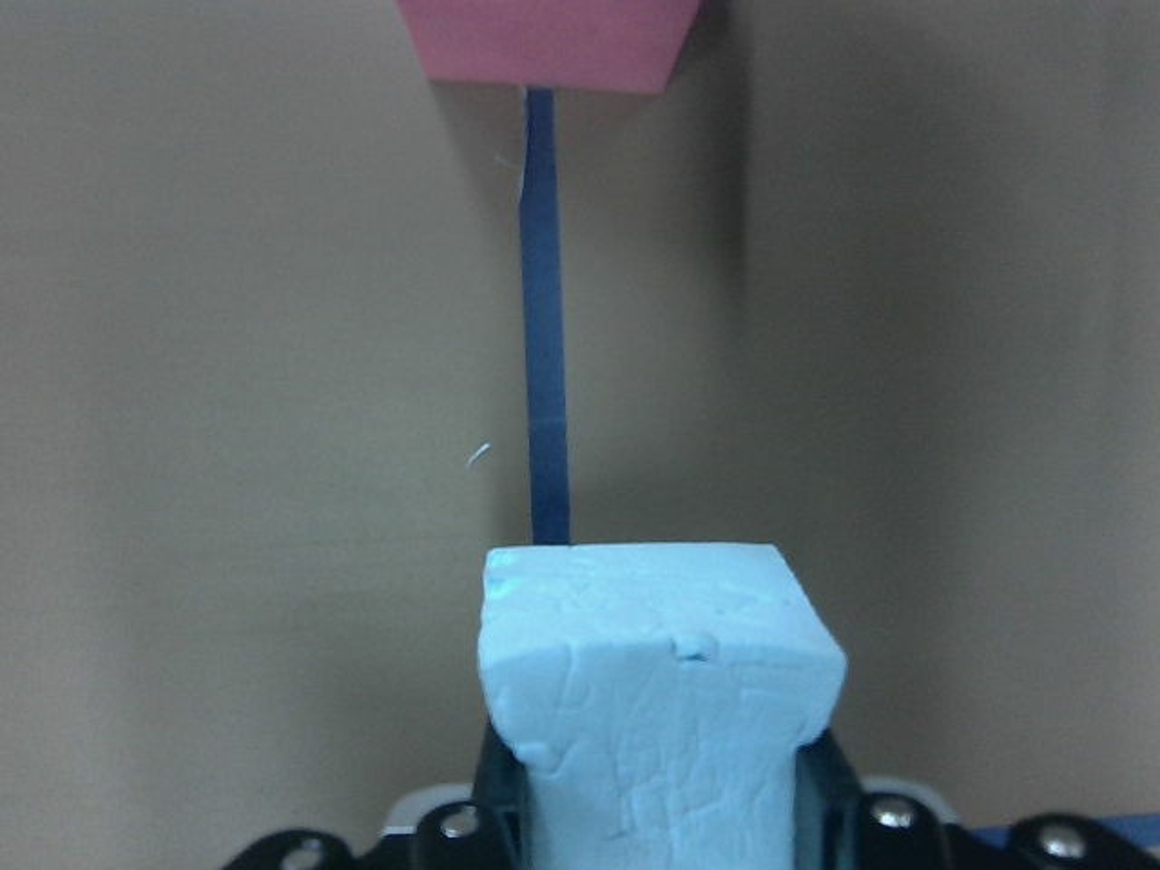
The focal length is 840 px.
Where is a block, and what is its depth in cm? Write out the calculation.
Location: (658, 678)
Edge pixels: (488, 706), (832, 706)
Size in the image = 832 - 488 = 344 px
Real size ≈ 5.3 cm
Distance = focal length × real size / size in the image = 840 × 5.3 / 344 = 12.9 cm
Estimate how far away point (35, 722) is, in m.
0.21
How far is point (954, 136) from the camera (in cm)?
21.8
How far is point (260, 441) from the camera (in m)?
0.21
